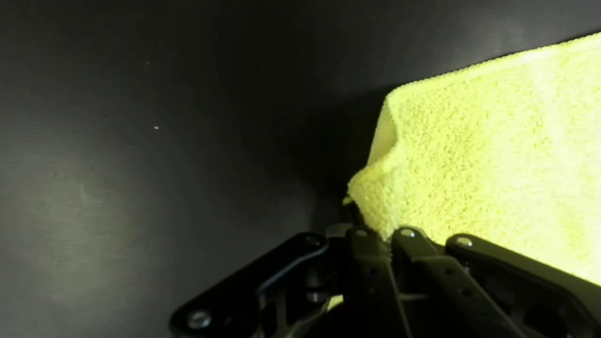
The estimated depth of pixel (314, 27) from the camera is 15.5cm.
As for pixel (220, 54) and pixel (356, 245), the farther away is pixel (220, 54).
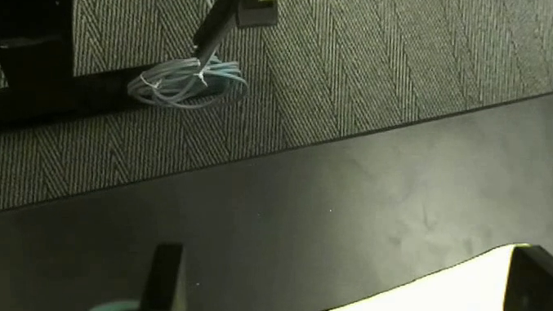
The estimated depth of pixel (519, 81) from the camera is 120.0cm.
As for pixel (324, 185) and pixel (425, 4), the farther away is pixel (425, 4).
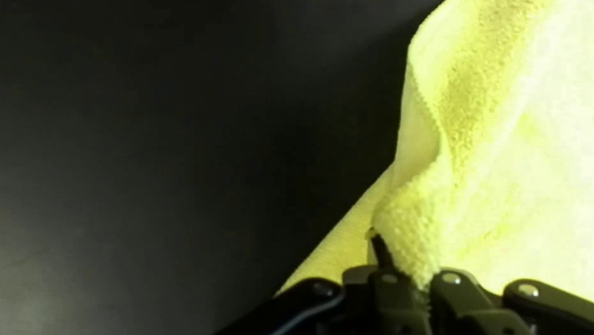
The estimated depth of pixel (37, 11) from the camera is 19.4cm.
